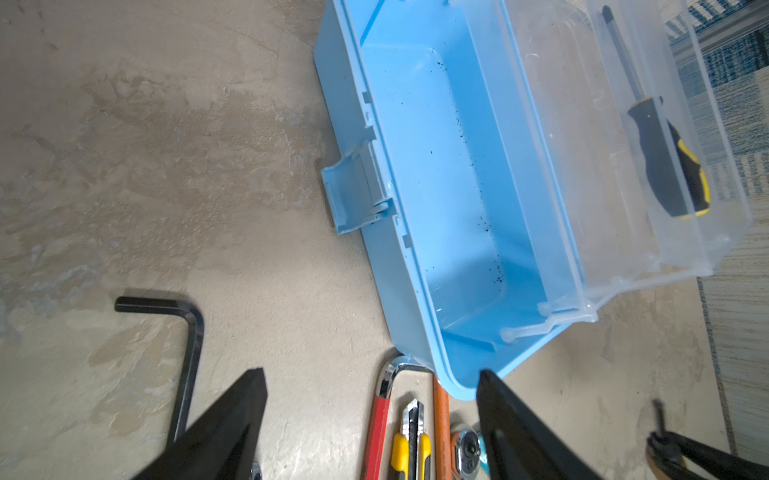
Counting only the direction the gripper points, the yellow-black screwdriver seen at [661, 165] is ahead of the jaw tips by 12.5 cm.
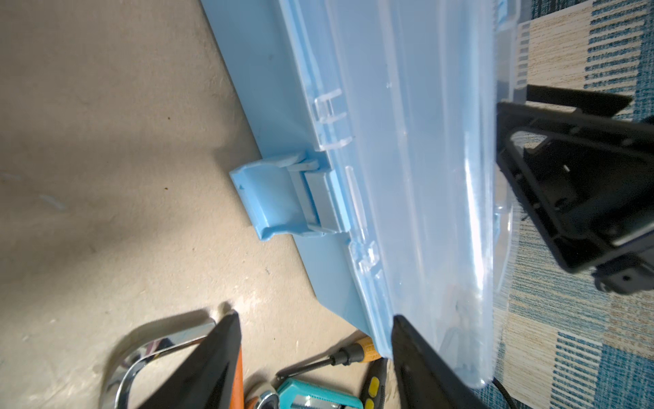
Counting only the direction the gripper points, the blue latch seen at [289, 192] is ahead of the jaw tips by 5.2 cm.
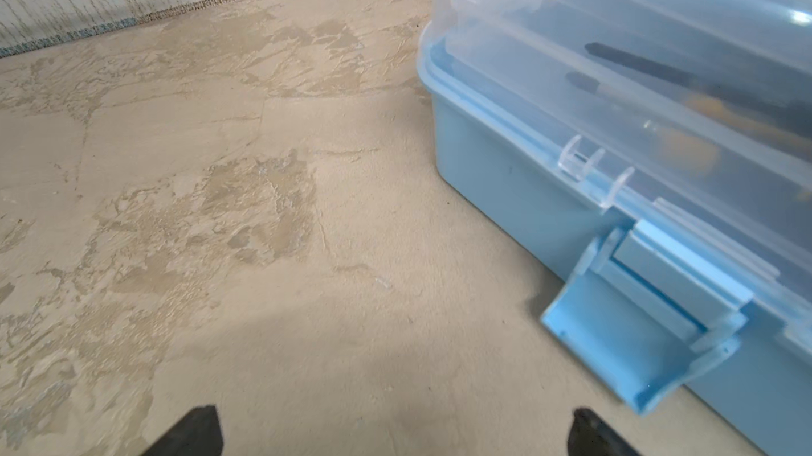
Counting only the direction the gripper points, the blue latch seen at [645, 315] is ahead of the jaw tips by 4.1 cm.
